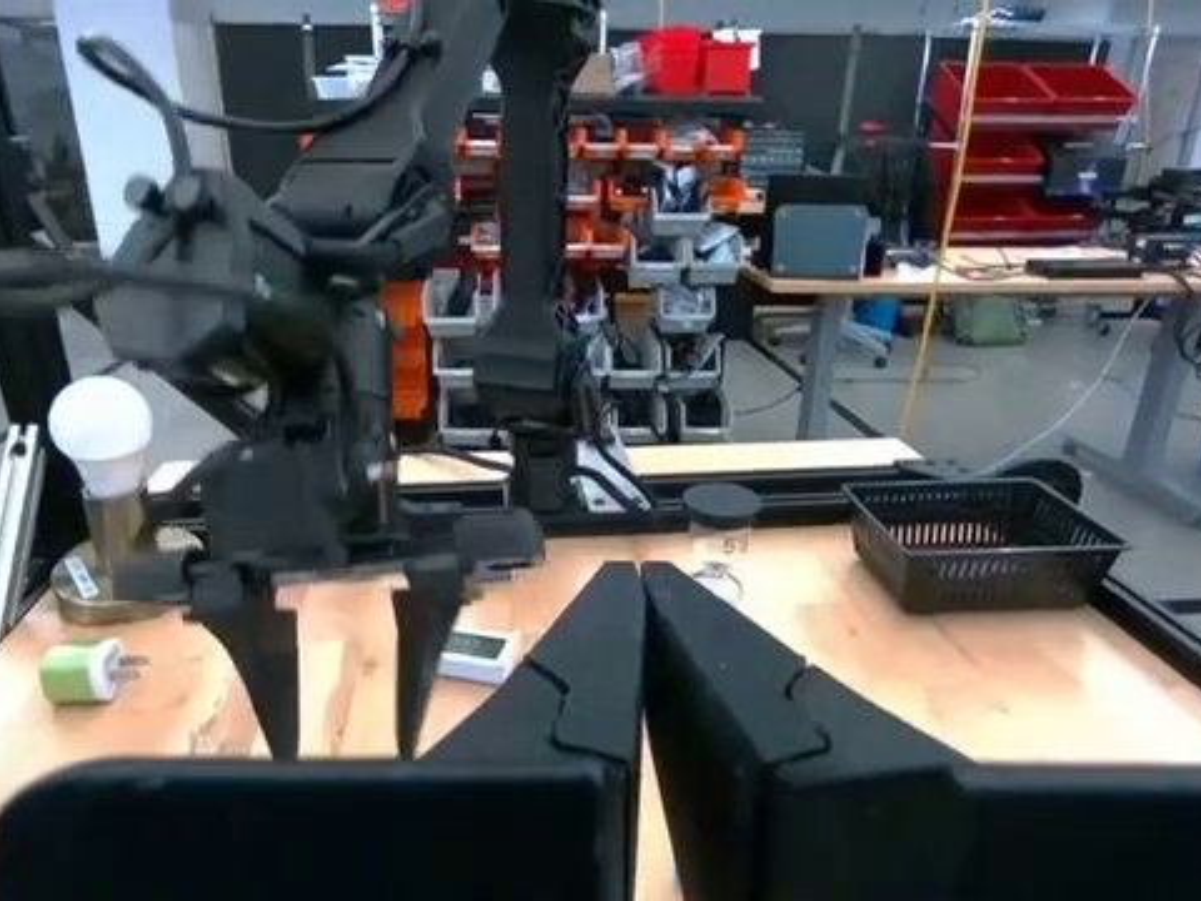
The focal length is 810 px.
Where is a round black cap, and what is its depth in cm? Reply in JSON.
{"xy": [721, 504], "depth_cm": 47.3}
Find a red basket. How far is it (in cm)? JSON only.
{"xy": [1089, 91], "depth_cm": 435.7}
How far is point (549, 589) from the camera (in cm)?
57.1
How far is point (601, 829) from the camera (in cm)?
3.5
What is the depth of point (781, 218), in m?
2.079
